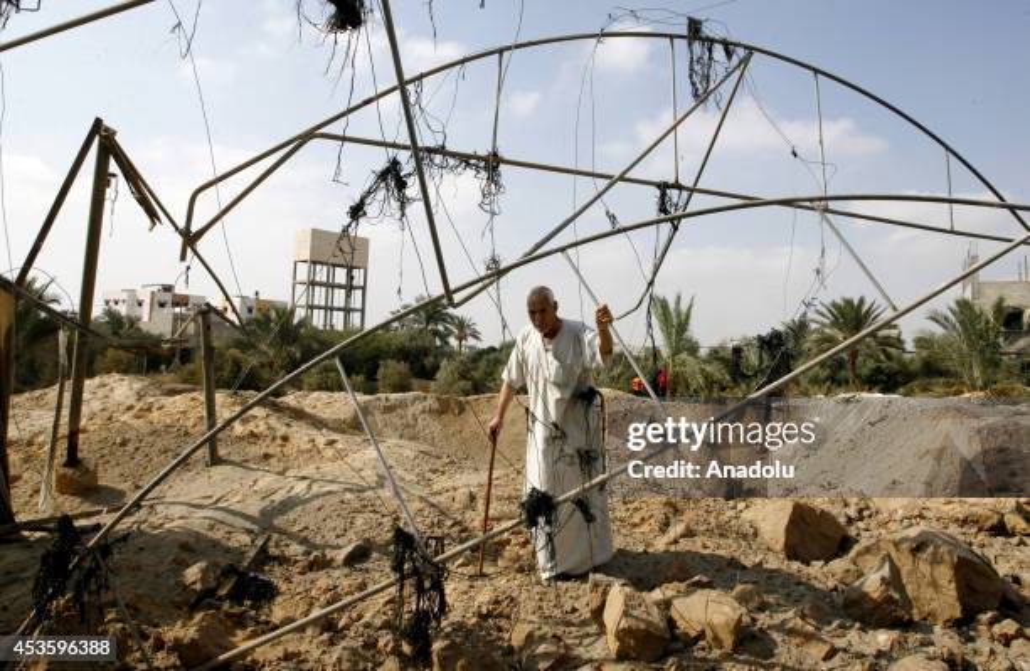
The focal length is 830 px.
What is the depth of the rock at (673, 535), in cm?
546.1
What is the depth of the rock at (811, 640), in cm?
408.2
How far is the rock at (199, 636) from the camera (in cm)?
391.2
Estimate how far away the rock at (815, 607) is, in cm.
441.0
